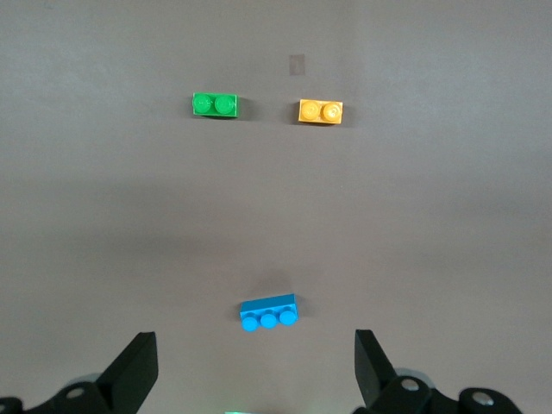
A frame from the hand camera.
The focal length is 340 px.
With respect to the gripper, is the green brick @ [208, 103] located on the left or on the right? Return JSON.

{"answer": "left"}

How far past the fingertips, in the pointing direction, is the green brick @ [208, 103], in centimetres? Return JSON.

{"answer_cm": 32.1}

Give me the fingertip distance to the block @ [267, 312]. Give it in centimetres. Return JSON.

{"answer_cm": 40.6}

